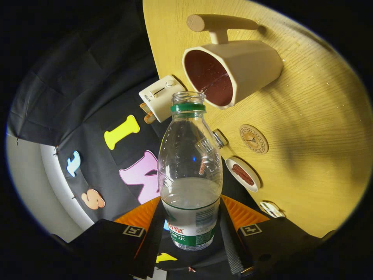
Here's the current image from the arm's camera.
Looking at this photo, is the round wooden coaster at pixel (x=254, y=138) farther from the camera than the spot at (x=121, y=223)?
yes
Between the cream cup at pixel (x=248, y=68) and the spot at (x=117, y=103), which is further from where the shot was taken?
the spot at (x=117, y=103)
Depth reading at the white toaster at pixel (x=157, y=97)?
427 millimeters
For the spot at (x=95, y=180) and the spot at (x=186, y=79), which is farther from the camera?
the spot at (x=95, y=180)
Is the spot at (x=151, y=160) less than 2000 millimeters out from the lens?
yes
Is the spot at (x=113, y=79) farther from the camera than the spot at (x=233, y=153), or is it the other way around?
the spot at (x=113, y=79)
I need the actual distance from the cream cup at pixel (x=248, y=68) to the round wooden coaster at pixel (x=254, y=138), not the on-screen one.
241 millimeters
